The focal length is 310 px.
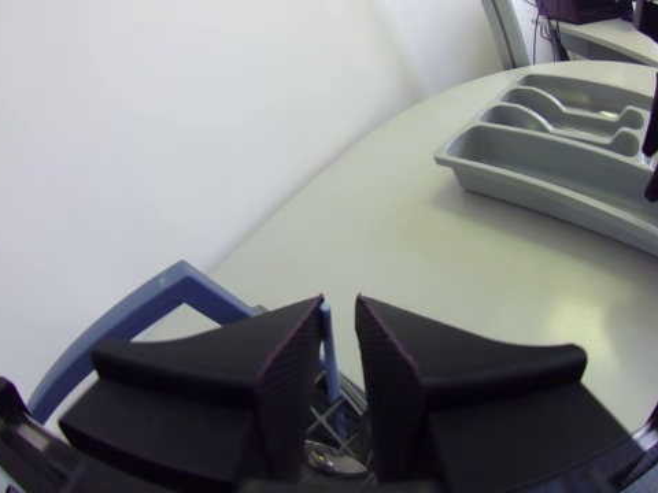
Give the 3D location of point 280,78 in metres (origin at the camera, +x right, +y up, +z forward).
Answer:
(-0.101, 0.335, 0.555)

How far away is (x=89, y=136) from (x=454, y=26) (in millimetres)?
857

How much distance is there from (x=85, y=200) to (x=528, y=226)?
2.170ft

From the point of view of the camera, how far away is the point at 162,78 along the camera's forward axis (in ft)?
1.40

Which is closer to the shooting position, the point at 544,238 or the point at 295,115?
the point at 544,238

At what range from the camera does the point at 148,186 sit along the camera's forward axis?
0.47 metres

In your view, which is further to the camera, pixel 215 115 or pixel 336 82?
pixel 336 82

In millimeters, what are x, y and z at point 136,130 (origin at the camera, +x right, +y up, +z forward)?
(-331, 190, 429)

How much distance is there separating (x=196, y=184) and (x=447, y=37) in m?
0.70

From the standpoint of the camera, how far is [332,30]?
0.58 meters

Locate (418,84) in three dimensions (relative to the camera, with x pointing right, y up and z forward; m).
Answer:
(0.223, 0.402, 0.675)

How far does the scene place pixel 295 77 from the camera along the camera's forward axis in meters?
0.57

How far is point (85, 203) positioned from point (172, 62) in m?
0.29

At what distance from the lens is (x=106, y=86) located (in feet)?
1.22

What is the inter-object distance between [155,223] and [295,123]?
34.1 cm

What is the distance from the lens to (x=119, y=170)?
1.416 feet

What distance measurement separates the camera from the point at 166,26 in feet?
1.29

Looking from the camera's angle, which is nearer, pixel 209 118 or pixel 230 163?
pixel 209 118

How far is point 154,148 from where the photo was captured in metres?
0.46

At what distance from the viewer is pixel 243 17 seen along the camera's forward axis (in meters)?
0.47

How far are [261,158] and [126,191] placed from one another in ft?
0.88

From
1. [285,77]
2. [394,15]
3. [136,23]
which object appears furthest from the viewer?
[394,15]

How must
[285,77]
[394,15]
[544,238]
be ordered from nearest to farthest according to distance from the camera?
1. [544,238]
2. [285,77]
3. [394,15]
